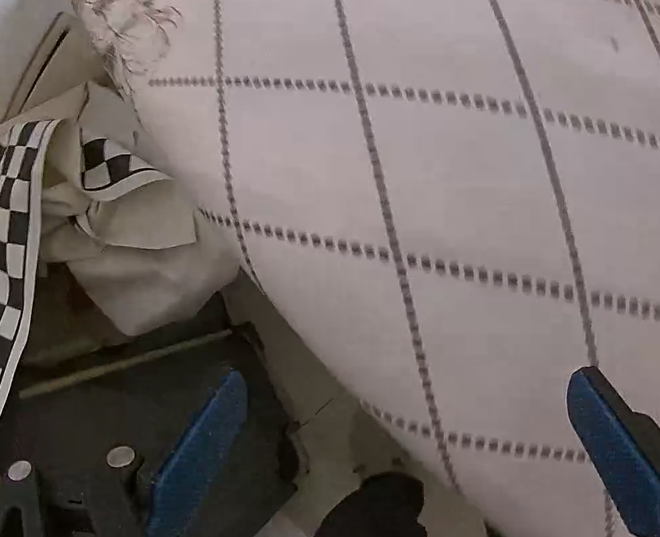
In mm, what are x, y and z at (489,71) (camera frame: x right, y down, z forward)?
(51, -66, 119)

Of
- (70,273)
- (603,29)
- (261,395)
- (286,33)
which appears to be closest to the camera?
(603,29)

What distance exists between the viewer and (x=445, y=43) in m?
0.123

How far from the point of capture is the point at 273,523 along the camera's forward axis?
83.4cm

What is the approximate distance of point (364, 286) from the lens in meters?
0.140

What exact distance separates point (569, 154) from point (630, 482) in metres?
0.098

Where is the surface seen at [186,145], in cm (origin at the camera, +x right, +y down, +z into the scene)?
(-6.4, -5.2, 16.6)

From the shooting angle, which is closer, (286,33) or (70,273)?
(286,33)

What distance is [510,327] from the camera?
12.1cm

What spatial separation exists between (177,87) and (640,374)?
220 mm

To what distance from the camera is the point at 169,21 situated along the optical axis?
17.1 centimetres

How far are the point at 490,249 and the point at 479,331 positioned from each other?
0.027m

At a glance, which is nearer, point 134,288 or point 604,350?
point 604,350

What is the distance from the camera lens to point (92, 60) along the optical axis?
0.545m

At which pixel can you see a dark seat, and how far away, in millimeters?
(132, 433), 569 millimeters

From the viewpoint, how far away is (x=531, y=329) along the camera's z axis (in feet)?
0.388

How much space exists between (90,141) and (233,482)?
643mm

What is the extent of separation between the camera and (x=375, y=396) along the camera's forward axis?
0.474 feet
